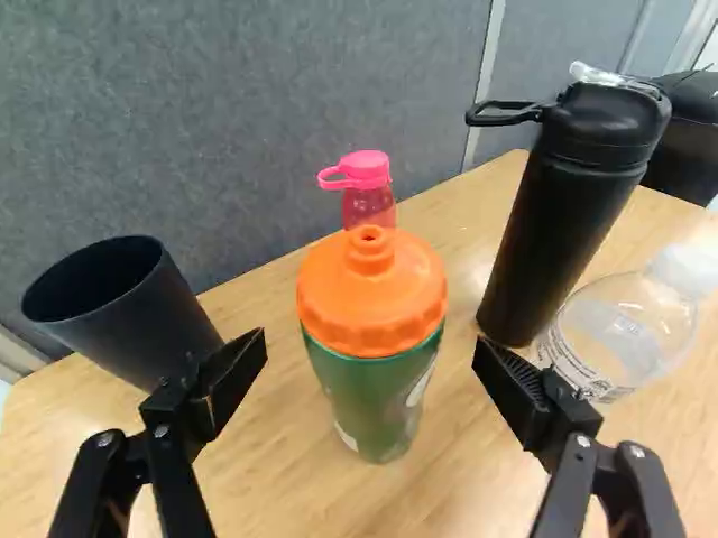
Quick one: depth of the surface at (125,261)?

Looks like 0.223 m.

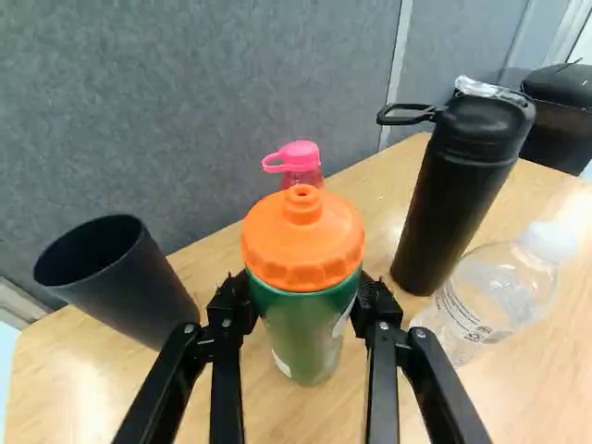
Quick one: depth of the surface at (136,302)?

Looks like 0.211 m.

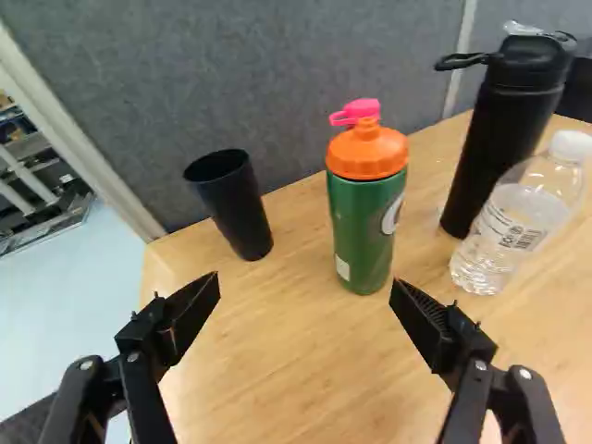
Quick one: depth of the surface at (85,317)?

Looks like 1.252 m.

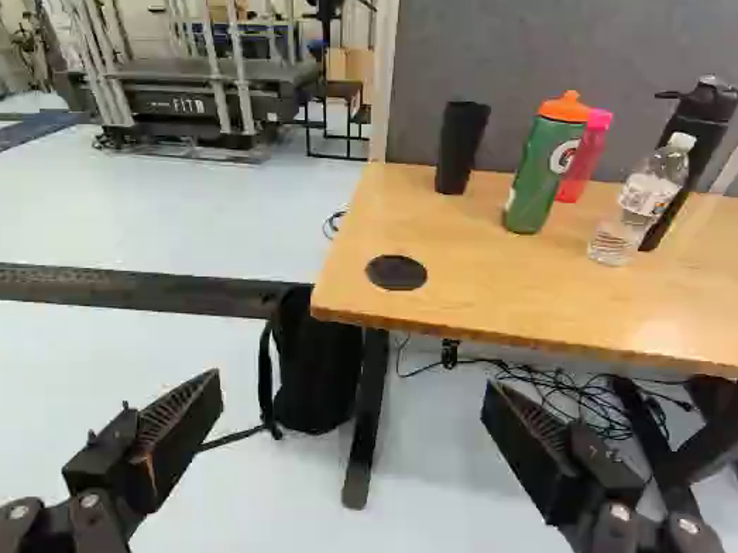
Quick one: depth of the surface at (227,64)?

Looks like 2.784 m.

